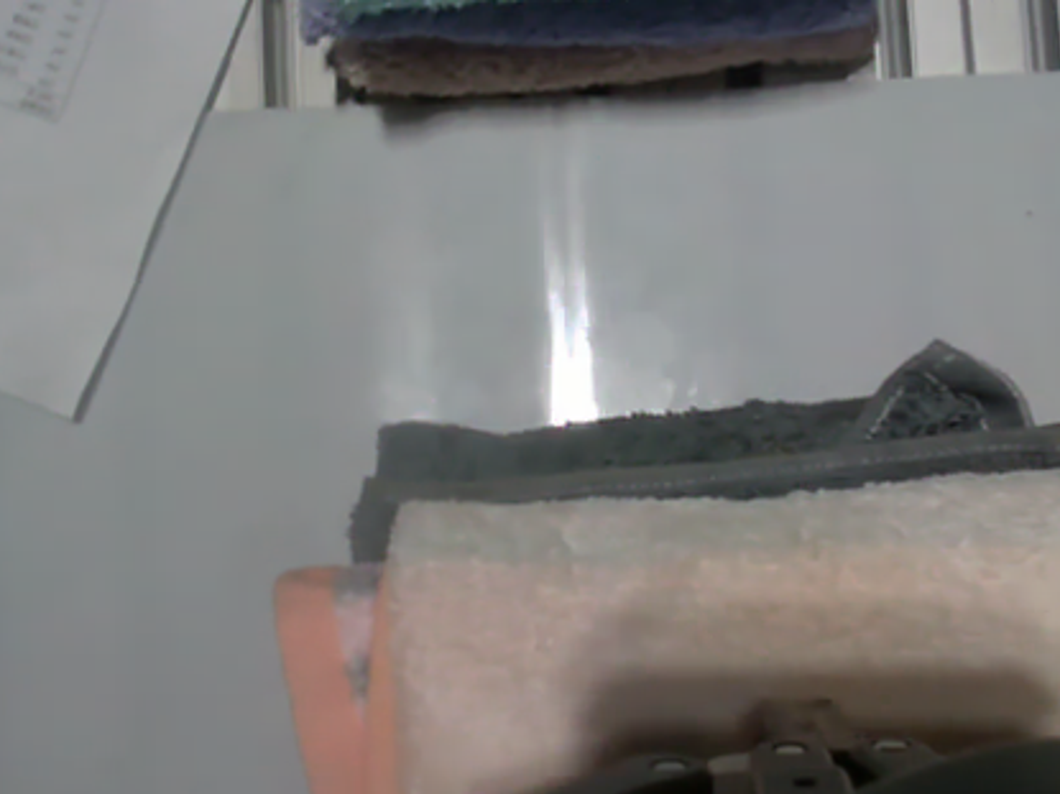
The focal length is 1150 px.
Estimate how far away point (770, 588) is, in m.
0.244
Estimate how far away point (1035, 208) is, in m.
0.341
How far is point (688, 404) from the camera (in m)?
0.336
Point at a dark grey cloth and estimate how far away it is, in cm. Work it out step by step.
Position in the image: (938, 425)
Endpoints: (364, 488), (1025, 405)
Apparent size = √((1025 − 364)² + (488 − 405)²) = 666 px
Real size ≈ 16.4 cm
Depth = focal length × real size ÷ apparent size = 1150 × 16.4 ÷ 666 = 28.3 cm
